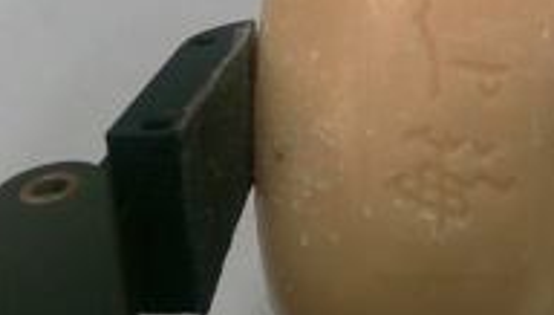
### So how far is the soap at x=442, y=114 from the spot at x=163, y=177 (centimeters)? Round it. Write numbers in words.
Three centimetres.

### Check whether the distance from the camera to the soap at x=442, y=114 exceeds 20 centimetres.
No.

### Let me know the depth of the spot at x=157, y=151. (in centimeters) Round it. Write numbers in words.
Seven centimetres.

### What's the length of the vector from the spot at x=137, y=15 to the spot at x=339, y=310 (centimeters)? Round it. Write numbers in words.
Fourteen centimetres.

